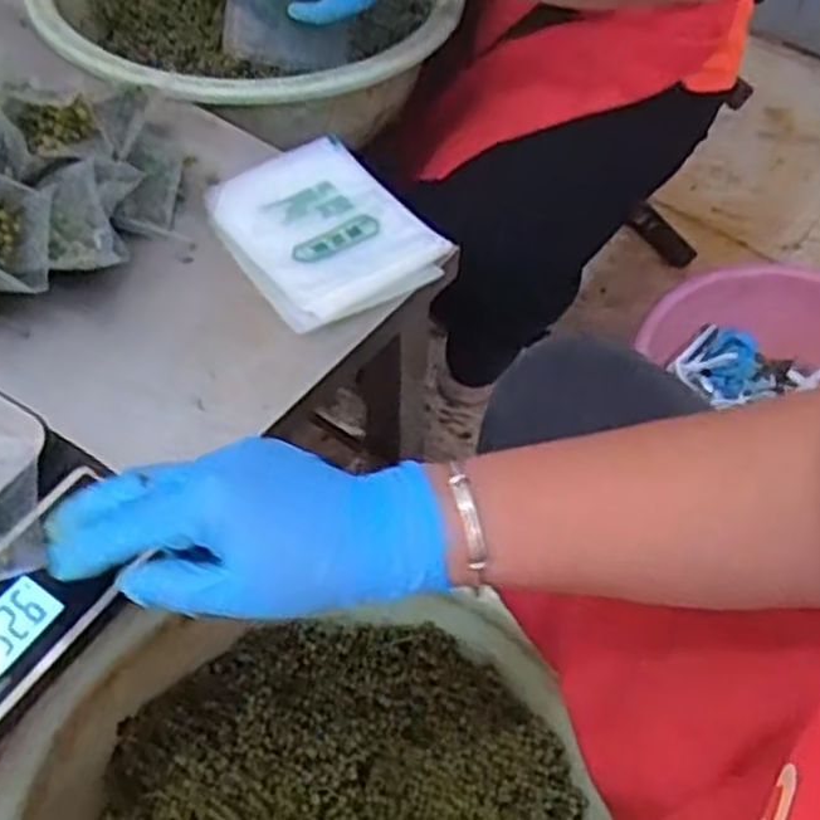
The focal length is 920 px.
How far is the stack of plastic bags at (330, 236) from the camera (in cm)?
63.3
